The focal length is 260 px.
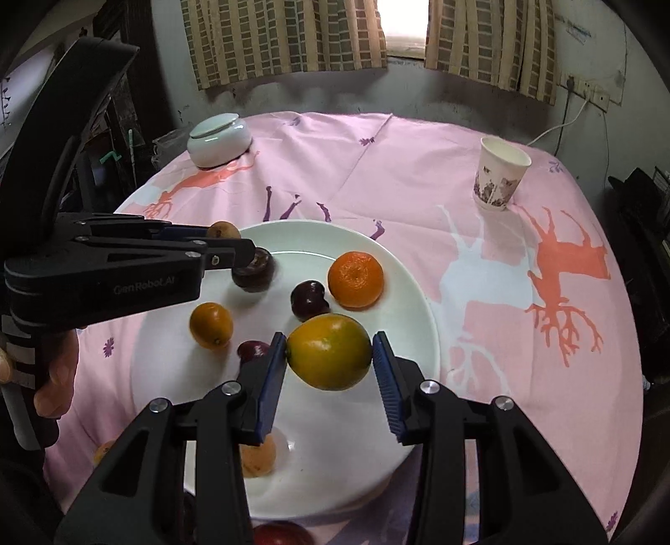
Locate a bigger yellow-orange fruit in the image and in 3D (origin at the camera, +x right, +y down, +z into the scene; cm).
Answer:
(329, 352), at (-0.1, 3.3, 10.6)

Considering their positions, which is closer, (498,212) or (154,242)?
(154,242)

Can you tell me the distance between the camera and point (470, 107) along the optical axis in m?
0.72

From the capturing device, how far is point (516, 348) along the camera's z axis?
0.568 ft

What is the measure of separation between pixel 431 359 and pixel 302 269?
142mm

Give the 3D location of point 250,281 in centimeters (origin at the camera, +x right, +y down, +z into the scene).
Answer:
(-7.5, 0.7, 22.9)

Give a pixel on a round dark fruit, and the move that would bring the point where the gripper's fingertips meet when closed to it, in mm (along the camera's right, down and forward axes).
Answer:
(253, 273), offset (-73, -37, 99)

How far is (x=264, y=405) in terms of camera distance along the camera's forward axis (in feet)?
0.24

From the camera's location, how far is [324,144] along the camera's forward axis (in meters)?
0.43

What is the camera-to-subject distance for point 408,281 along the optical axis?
0.20 metres

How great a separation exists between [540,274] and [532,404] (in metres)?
0.14

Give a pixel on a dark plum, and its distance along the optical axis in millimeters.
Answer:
(309, 299), 202 millimeters

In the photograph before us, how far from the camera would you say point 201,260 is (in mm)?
89

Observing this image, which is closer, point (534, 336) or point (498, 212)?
point (534, 336)

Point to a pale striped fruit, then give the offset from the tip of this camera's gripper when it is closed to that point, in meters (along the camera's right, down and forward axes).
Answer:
[257, 457], offset (-0.046, 0.074, -0.007)

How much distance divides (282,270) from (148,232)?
5.39 inches

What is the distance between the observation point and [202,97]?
1050 millimetres

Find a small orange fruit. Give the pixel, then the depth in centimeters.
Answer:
[211,325], 18.2 centimeters

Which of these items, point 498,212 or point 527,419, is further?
point 498,212

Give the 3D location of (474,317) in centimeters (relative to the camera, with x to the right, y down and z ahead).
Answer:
(12.5, 3.8, 20.1)

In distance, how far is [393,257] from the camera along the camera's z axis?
21.1 cm

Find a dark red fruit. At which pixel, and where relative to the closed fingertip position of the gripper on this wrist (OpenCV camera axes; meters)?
[253, 349], offset (-0.059, 0.019, 0.049)

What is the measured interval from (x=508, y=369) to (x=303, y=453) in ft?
0.56
